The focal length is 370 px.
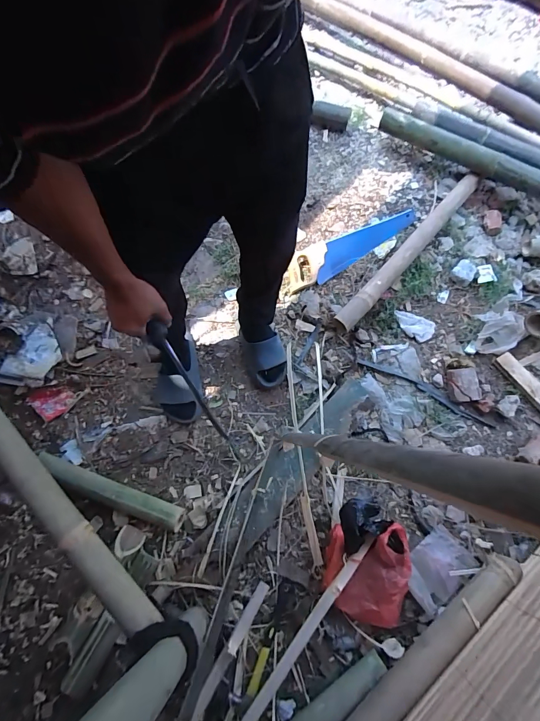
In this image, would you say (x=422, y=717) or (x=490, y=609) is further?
(x=490, y=609)

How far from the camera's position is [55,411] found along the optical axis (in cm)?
109.4

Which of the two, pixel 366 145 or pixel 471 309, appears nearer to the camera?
pixel 471 309

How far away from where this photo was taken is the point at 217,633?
0.83 meters

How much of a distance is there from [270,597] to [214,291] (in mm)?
913

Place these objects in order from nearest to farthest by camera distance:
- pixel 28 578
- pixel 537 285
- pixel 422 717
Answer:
pixel 422 717 < pixel 28 578 < pixel 537 285

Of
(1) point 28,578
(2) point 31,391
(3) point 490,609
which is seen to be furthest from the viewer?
(2) point 31,391

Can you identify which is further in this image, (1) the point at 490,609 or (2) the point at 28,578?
(2) the point at 28,578

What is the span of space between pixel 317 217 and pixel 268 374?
2.142ft

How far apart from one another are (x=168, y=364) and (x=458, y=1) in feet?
8.08

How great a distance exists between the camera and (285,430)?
108.5 centimetres

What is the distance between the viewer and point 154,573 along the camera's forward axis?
3.103 feet

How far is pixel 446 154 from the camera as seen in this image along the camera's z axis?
4.568 feet

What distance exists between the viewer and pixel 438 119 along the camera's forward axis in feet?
4.62

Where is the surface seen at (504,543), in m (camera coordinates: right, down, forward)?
(0.627, 0.489, 0.985)

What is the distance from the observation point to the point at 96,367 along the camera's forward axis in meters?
1.17

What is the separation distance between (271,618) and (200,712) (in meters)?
0.23

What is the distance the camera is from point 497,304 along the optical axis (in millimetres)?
1240

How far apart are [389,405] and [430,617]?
53.8cm

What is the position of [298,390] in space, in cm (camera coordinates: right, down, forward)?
(8.9, 9.3, 114.1)

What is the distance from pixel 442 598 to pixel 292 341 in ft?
2.62

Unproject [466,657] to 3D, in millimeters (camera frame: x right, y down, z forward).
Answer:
(422, 638, 794)

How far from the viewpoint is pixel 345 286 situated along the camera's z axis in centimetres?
126.1
